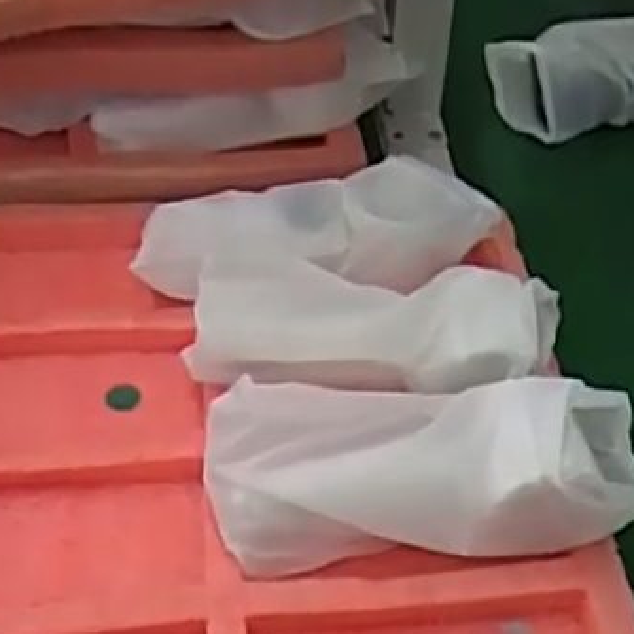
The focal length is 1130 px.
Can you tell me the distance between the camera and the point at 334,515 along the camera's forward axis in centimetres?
47.0

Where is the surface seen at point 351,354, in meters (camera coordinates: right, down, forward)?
(0.016, 0.017, 0.509)

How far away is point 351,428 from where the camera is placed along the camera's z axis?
1.573 ft

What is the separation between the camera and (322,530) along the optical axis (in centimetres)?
47.3

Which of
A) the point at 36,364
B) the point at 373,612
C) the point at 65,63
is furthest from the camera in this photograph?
the point at 65,63

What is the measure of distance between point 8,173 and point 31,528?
233 millimetres

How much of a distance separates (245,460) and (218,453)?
0.01m

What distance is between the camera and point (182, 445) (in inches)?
20.23

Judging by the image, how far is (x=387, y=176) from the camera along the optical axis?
596 millimetres

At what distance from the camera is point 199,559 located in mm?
474

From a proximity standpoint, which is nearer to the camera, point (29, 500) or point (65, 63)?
point (29, 500)

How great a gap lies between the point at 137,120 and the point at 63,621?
32.7 cm

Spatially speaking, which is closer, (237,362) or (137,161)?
(237,362)

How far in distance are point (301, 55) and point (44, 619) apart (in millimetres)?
336

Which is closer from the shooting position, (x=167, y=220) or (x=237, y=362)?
(x=237, y=362)

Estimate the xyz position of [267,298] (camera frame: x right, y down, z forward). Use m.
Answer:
(-0.022, -0.009, 0.522)

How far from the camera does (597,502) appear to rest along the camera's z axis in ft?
1.51

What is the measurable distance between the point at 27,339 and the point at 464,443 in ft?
0.75

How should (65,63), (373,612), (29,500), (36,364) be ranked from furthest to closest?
(65,63) > (36,364) > (29,500) > (373,612)

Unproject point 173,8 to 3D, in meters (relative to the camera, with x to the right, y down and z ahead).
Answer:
(-0.073, -0.158, 0.580)

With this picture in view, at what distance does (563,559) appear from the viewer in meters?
0.47

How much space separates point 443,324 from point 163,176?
0.714ft

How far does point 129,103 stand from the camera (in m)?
0.67
